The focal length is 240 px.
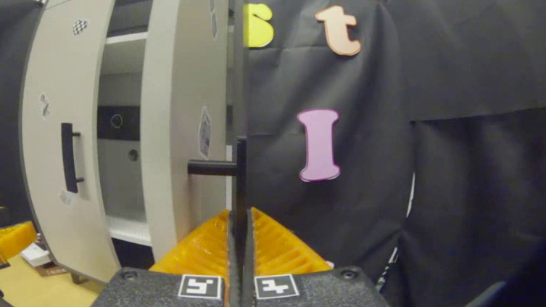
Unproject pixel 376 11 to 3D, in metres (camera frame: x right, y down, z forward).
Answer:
(0.535, -0.724, 0.843)

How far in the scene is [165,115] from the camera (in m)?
0.093

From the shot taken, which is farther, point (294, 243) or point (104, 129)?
point (104, 129)

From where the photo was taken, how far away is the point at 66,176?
11.75 inches

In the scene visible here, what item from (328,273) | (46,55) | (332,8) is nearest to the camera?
(328,273)

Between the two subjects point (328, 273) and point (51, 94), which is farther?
point (51, 94)

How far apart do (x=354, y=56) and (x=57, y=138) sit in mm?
1044

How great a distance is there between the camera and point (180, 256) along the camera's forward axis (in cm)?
8.9

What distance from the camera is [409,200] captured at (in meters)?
0.952

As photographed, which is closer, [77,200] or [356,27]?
[77,200]

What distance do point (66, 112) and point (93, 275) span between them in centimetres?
46.6

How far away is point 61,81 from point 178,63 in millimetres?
430

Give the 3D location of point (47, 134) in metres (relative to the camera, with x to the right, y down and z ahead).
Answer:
(-0.457, -0.022, 0.311)

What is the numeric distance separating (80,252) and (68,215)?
4.83 inches

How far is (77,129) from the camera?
317mm

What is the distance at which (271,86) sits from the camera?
88.4 centimetres

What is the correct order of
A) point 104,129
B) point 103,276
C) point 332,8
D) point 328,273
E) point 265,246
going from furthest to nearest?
point 332,8
point 104,129
point 103,276
point 265,246
point 328,273

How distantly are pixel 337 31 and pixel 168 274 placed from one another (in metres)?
1.043

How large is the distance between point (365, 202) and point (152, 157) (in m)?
1.000

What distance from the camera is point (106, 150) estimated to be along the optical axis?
0.575 m

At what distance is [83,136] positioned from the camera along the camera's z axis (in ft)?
1.049

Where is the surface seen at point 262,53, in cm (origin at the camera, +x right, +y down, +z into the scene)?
(-3.1, -45.7, 86.6)

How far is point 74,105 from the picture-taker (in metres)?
0.309
